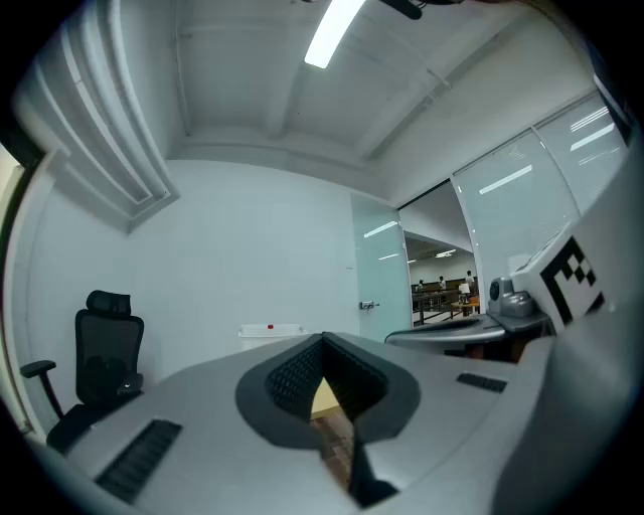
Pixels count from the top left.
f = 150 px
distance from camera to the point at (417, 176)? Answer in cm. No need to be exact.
Looks like 194 centimetres.
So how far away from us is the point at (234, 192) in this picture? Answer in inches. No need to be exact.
I'd say 54 inches.
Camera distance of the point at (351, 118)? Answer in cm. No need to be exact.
I'd estimate 188 centimetres.
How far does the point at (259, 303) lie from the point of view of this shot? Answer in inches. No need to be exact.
Estimated at 50 inches.
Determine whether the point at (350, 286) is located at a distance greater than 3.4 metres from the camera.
No.
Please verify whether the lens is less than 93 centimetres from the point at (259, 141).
No.
